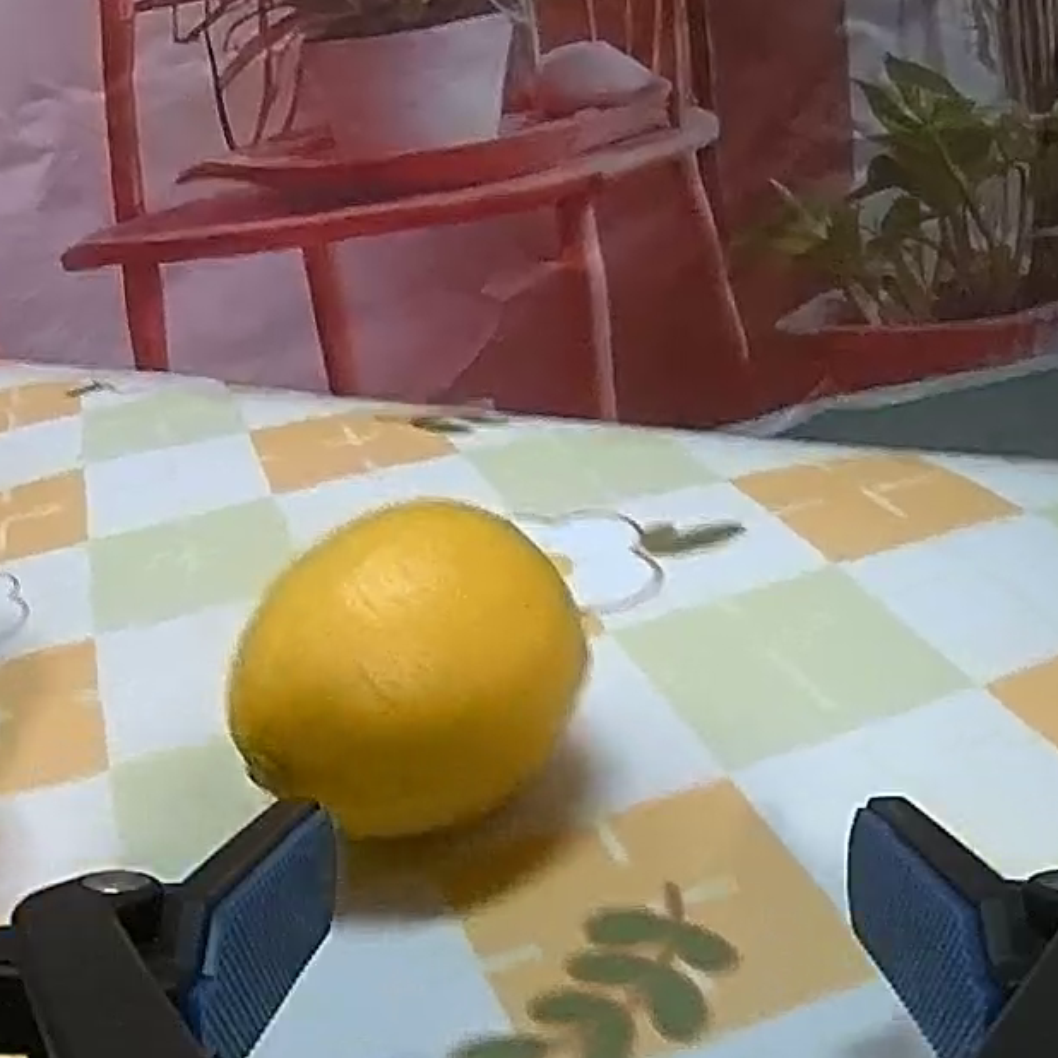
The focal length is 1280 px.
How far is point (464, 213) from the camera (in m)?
0.863
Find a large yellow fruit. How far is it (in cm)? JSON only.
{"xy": [404, 678], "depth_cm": 19.7}
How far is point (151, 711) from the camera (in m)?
0.265
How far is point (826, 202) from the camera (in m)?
0.956
